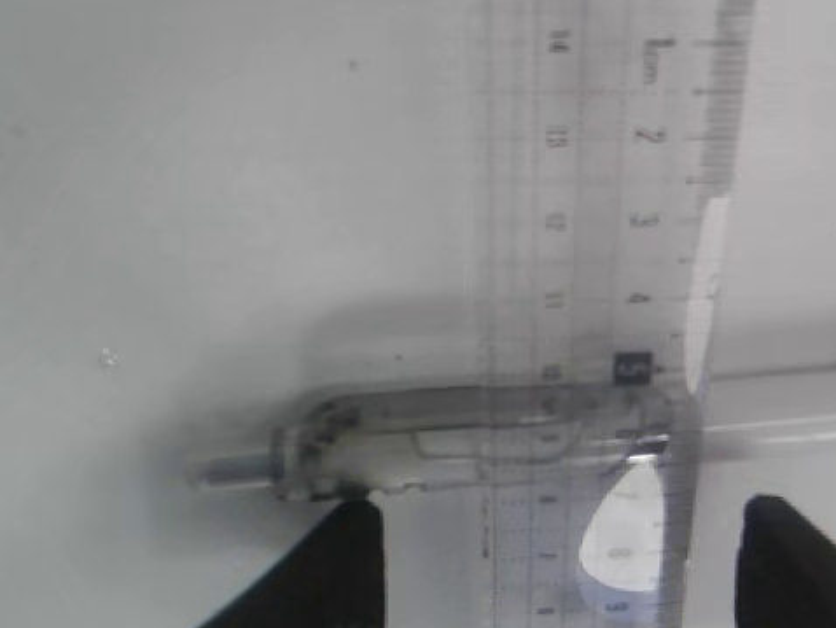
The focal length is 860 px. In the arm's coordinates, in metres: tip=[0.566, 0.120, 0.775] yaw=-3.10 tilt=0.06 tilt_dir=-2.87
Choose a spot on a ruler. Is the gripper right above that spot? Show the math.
Ruler: at (613, 42)
Where the gripper would land: (562, 546)
Error right in the image ≈ 0.006 m
Error up in the image ≈ 0.069 m
Image right, in the arm's axes = (cos(yaw), sin(yaw)) = (cos(-3.10), sin(-3.10)) = (-0.999, -0.042)
Image up, in the arm's axes = (-sin(yaw), cos(yaw)) = (0.042, -0.999)
Move = error right × image right + error up × image up = 0.006 × (-0.999, -0.042) + 0.069 × (0.042, -0.999) = (-0.003, -0.069) m
New position = tip + move = (0.566, 0.120) + (-0.003, -0.069) = (0.563, 0.051) m
Distance to move = √((-0.003)² + (-0.069)²) = 0.069 m
Lined up (within 0.02 m)? 0.069 ≥ 0.02, so no
